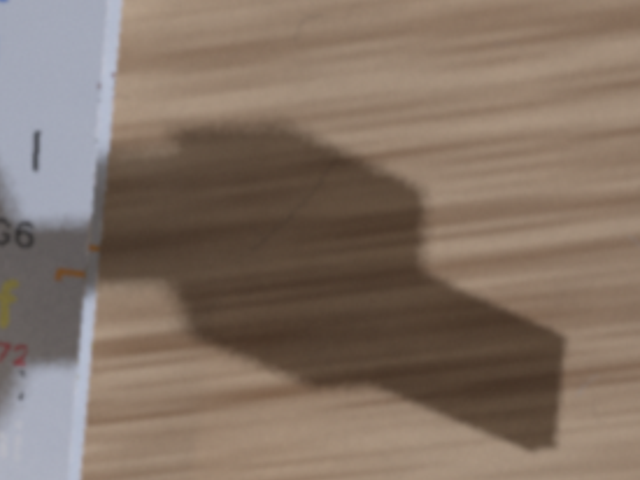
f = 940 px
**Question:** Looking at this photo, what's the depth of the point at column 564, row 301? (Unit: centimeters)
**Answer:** Its depth is about 12.4 centimeters.

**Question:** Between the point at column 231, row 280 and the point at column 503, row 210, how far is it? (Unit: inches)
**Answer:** That's roughly 1.4 inches.

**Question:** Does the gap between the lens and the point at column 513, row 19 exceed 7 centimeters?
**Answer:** Yep.

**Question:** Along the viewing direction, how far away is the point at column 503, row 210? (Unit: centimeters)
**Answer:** The camera is 12.0 centimeters from the point at column 503, row 210.

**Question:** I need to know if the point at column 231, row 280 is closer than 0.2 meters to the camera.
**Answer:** Yep.

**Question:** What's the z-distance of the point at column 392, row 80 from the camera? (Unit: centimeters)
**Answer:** Around 11.5 centimeters.

